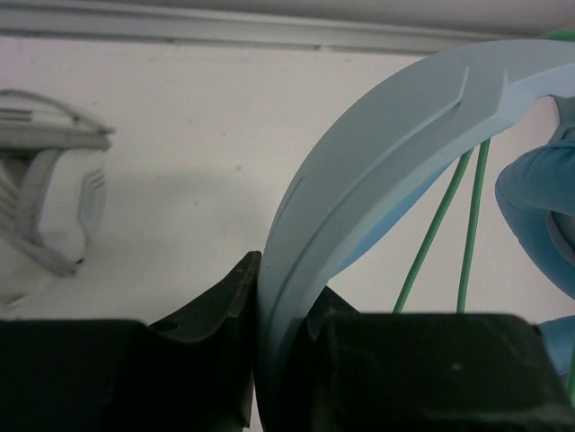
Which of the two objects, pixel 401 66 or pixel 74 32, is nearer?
pixel 74 32

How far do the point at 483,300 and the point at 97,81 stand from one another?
645 millimetres

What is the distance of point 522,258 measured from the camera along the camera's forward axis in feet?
2.02

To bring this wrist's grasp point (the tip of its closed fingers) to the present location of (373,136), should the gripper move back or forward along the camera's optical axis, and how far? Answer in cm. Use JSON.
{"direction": "back", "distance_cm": 6.9}

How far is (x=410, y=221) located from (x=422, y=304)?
0.13 meters

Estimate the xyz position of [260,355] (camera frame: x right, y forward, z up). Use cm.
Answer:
(-0.8, 9.2, -3.5)

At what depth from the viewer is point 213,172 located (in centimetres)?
44.0

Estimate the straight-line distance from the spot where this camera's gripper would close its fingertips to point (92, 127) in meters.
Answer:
0.28

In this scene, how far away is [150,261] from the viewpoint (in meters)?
0.41

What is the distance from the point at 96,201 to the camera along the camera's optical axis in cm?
33.5

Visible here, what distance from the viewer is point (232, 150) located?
45.0 cm

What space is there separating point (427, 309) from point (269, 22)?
48.3 centimetres

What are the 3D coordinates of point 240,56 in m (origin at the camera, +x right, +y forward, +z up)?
(-0.065, 0.461, 0.217)

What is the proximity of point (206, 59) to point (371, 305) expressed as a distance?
0.40 m

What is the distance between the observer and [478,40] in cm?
62.2

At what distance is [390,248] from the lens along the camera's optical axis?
0.52m

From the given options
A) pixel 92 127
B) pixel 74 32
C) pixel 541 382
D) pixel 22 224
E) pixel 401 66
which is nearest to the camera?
pixel 541 382

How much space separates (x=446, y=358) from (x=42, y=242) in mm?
363

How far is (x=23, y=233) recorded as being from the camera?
29.9cm

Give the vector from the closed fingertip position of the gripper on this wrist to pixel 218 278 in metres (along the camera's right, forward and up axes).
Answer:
(-0.083, 0.287, -0.055)

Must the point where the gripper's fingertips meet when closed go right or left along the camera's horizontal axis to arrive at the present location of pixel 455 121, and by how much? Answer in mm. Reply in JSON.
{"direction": "right", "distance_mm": 40}

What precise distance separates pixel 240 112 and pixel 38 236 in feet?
0.88

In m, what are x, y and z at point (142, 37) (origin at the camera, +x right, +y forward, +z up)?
(-0.181, 0.426, 0.225)

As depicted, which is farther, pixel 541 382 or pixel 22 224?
pixel 22 224

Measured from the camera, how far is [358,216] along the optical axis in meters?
0.07

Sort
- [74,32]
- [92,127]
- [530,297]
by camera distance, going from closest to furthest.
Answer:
1. [92,127]
2. [74,32]
3. [530,297]
